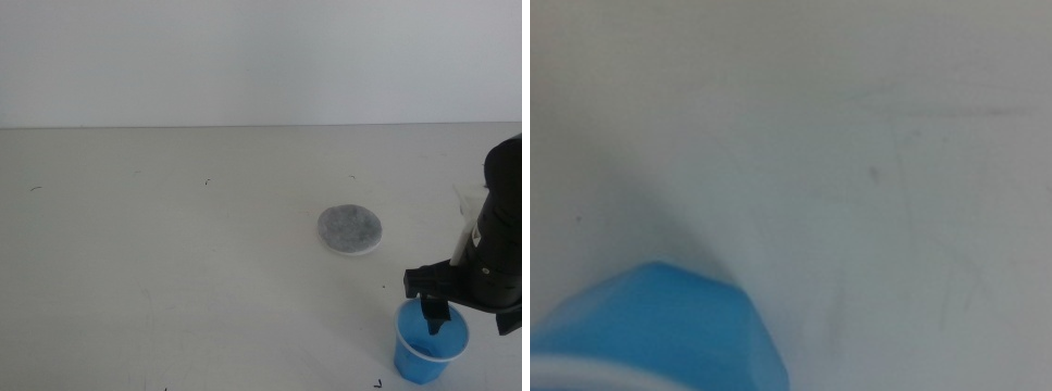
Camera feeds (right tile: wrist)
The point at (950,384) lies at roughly 6.6 inches from the camera.
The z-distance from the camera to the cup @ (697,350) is 6.0 inches.
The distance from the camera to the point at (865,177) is 6.3 inches.
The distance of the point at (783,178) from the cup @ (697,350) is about 1.4 inches.
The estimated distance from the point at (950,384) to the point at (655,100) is 3.1 inches.
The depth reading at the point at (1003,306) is 6.4 inches.
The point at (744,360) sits 6.2 inches from the camera.
